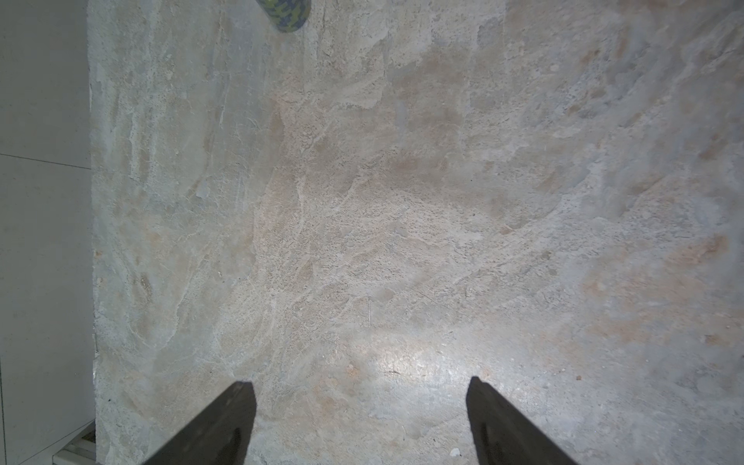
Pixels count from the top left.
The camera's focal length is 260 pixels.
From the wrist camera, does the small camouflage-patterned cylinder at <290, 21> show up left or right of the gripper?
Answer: I'd say left.
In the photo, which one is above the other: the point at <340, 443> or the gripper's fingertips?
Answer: In the photo, the gripper's fingertips are above the point at <340, 443>.
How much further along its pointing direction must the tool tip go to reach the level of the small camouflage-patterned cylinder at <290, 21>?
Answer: About 7.9 inches, forward only.
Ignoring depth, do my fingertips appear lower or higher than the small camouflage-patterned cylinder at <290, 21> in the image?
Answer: The fingertips are lower in the image.
